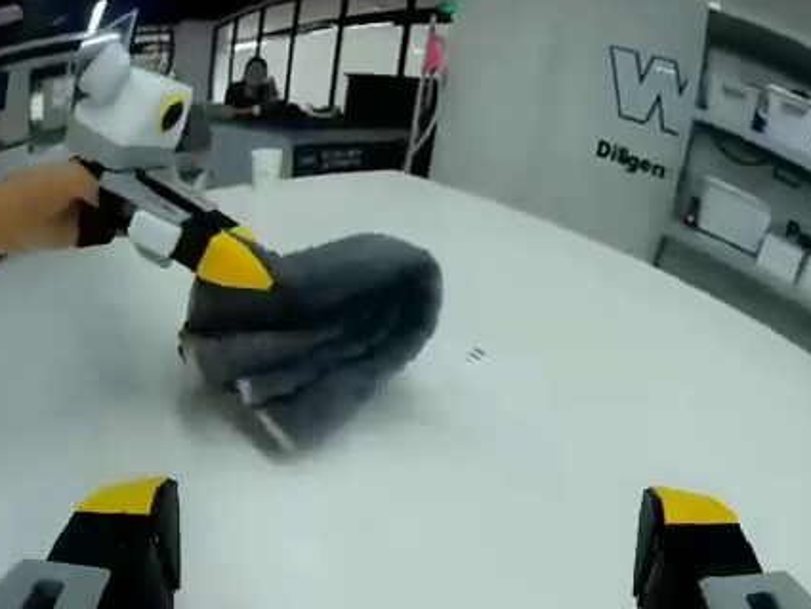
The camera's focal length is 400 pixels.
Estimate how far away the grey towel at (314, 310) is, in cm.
27.1
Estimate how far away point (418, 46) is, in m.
3.20
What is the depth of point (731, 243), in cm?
145.9
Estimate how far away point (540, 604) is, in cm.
17.1
